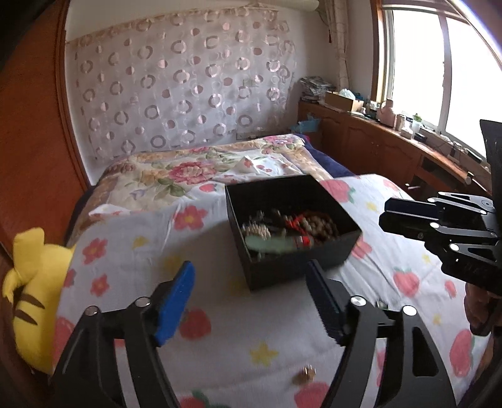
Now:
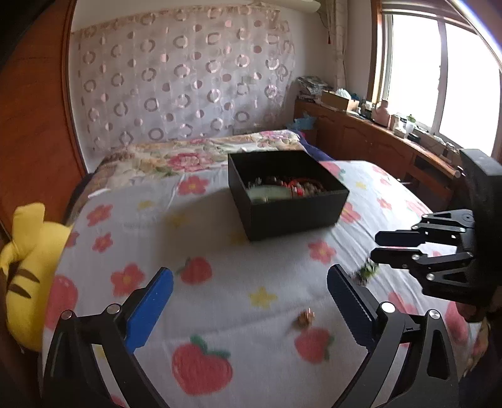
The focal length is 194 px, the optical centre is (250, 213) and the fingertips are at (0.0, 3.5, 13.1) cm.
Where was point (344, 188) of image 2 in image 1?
[355, 228]
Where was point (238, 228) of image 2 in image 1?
[238, 273]
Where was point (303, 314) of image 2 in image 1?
[304, 370]
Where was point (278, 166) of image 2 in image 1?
[281, 195]
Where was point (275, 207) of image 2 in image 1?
[276, 261]
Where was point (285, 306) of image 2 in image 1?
[287, 362]
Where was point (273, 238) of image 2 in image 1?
[276, 285]
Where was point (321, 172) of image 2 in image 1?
[329, 204]
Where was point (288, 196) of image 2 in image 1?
[292, 248]
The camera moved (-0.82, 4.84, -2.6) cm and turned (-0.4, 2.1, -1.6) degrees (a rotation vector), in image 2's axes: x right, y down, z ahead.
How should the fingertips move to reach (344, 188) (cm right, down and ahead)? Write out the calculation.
Same point in image 1: (355, 228)
Lens distortion: too large to triangulate
Estimated depth ≈ 22.1 cm
Right of the camera ≈ 11.8 cm
Down from the camera ≈ -3.1 cm
Offset = (right, down, depth) - fingertips = (11.8, -3.1, 22.1) - (0.0, 3.5, 13.1) = (11.8, -6.6, 9.0) cm
Between the fingers? no
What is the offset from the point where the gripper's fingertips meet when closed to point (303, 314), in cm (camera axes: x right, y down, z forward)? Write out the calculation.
Same point in image 1: (304, 370)
Lens distortion: too large to triangulate
Estimated depth ≈ 15.3 cm
Right of the camera ≈ 4.8 cm
Down from the camera ≈ 9.1 cm
Offset = (right, down, depth) - fingertips = (4.8, 9.1, 15.3) - (0.0, 3.5, 13.1) = (4.8, 5.6, 2.2) cm
Between the fingers? no
